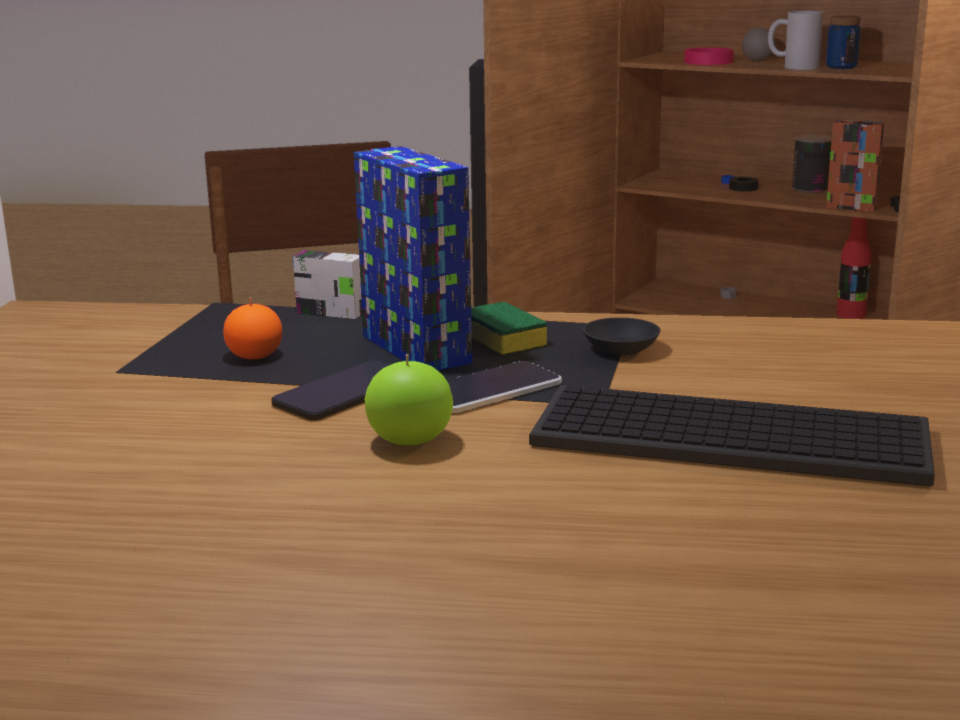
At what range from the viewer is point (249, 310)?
4.560 feet

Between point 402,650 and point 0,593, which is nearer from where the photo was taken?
point 402,650

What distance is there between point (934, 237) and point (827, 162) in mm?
558

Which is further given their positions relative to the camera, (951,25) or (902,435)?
(951,25)

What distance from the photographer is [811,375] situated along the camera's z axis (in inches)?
52.77

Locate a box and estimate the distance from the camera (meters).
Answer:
[327, 284], 1.541 meters

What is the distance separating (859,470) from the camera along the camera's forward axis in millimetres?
1092

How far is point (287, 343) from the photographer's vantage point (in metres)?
1.463

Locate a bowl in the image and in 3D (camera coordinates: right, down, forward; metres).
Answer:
[621,335], at (0.163, -0.028, 1.449)

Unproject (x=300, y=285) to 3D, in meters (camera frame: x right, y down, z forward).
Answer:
(-0.222, -0.092, 1.556)

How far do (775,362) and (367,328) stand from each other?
466 millimetres

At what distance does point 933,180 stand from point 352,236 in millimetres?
1379

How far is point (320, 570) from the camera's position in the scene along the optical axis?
0.964 m

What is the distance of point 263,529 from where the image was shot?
102.9 centimetres

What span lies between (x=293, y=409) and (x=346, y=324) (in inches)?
11.29

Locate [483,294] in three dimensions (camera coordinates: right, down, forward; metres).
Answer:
(0.010, -0.188, 3.608)

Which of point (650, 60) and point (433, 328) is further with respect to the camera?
point (650, 60)

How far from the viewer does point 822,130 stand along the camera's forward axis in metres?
2.627

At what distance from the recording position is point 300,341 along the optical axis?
4.819ft
